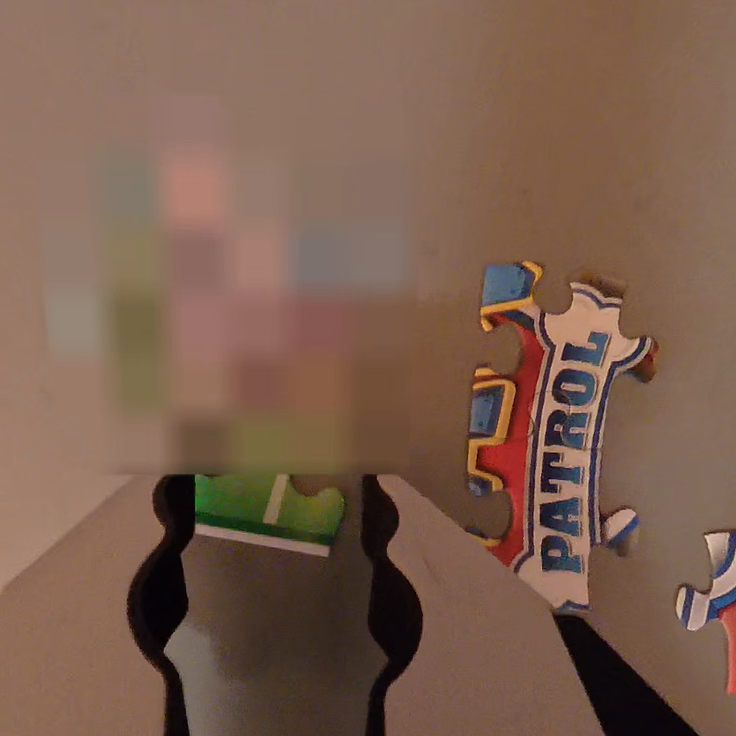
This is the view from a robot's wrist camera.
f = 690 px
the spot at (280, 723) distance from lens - 14.2cm
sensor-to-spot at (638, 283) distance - 18.0cm
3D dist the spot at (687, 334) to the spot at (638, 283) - 1.7cm
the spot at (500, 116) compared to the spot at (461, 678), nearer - the spot at (461, 678)
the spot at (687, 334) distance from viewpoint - 17.9cm
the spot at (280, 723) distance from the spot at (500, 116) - 14.8cm
